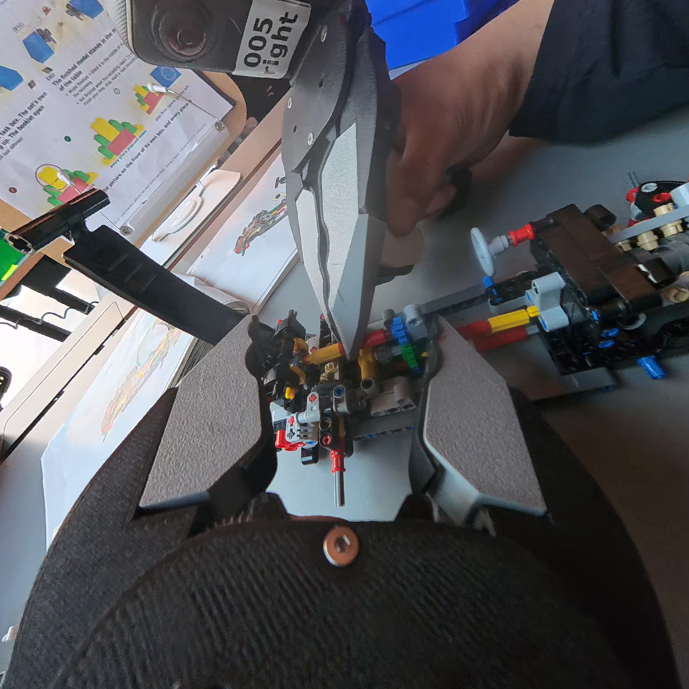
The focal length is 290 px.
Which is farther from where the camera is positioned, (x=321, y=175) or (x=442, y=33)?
(x=442, y=33)

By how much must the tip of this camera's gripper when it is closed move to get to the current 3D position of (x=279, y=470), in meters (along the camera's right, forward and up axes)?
(-0.041, 0.029, -0.094)

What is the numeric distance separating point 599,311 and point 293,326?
129 mm

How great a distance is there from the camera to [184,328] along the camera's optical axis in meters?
0.136

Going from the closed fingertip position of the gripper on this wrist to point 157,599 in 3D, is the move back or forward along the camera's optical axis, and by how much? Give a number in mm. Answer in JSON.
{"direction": "back", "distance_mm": 108}

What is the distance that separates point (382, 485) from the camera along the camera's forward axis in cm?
14.7

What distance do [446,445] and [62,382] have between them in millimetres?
573

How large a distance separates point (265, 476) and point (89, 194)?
0.137 meters

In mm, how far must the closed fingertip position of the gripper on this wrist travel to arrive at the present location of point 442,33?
385

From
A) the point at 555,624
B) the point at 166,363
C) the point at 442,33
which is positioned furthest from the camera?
the point at 442,33

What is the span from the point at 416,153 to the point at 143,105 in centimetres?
42.6

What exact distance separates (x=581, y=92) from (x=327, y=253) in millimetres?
165

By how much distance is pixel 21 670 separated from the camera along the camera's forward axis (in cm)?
4.1

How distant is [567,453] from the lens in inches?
2.74

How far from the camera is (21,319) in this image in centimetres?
142.8

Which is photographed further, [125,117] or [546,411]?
[125,117]

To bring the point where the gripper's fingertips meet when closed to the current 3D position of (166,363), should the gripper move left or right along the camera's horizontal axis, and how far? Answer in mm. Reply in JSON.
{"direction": "left", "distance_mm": 158}

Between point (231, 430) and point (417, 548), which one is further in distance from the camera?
point (231, 430)

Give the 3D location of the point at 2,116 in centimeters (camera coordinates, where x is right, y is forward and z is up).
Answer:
(-38.5, 32.5, 25.6)

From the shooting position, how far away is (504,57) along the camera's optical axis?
0.516 feet

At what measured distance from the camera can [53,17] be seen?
33.8cm

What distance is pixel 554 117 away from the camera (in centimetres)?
17.2

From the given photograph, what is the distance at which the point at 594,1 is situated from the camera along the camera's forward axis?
0.458 feet

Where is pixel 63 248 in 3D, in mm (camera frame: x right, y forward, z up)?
(-343, 353, 117)

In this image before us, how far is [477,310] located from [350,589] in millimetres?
155

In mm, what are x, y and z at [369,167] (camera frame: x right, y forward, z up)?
(10, 119, 73)

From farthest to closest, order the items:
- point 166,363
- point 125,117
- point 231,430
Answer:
point 125,117 → point 166,363 → point 231,430
